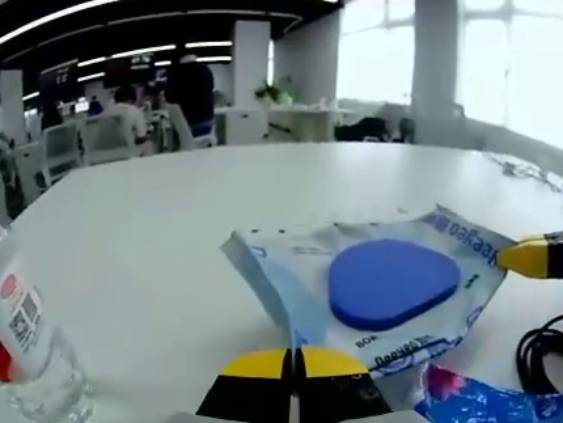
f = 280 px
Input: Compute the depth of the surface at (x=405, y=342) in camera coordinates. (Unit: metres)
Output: 0.127 m
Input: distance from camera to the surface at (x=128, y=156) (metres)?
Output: 2.052 m
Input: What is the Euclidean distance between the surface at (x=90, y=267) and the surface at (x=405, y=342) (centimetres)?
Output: 30.8 cm
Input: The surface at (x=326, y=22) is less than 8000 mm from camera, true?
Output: Yes
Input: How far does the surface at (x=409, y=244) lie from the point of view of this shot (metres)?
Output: 0.206 m
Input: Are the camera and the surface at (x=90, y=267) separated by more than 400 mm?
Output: No
